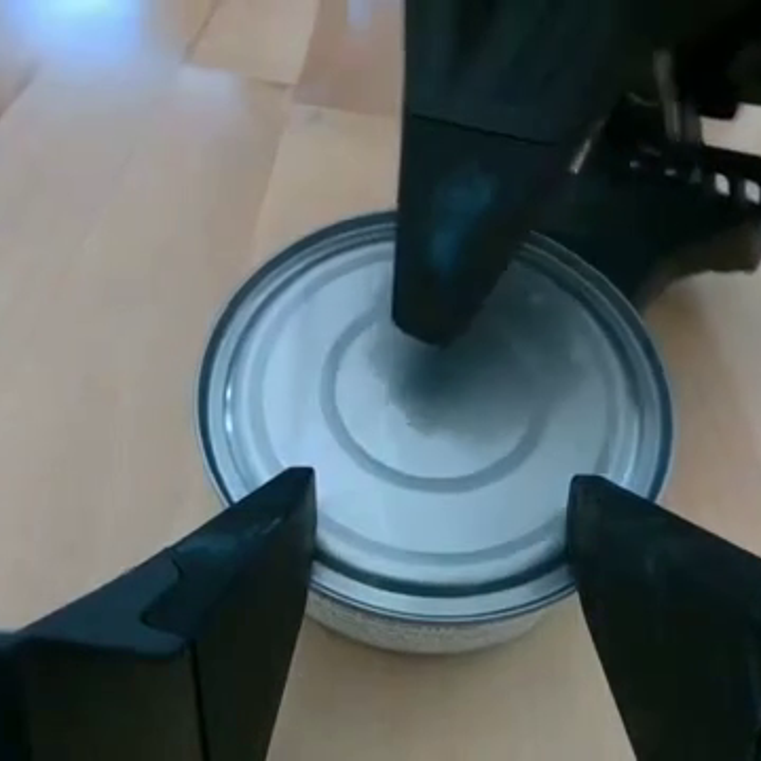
The short round tin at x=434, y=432 has a depth from the camera of 11.3 cm.
Aligning the claw with the short round tin in the gripper's frame takes 0.1 cm to the left and 1.0 cm up.
